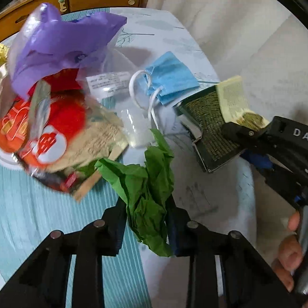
Q: how far away is the carton at pixel (213, 128) from the camera in this shot
Answer in a sentence.
A: That's 5.6 in.
Q: Say which is nearer to the lens: the face mask at pixel (172, 78) or the counter at pixel (26, 213). Answer in a sentence.
A: The counter sits closer.
Q: I'm trying to tell which is farther from the camera, point (231, 131) or the snack wrapper at pixel (54, 142). Answer in a sentence.
A: My answer is point (231, 131).
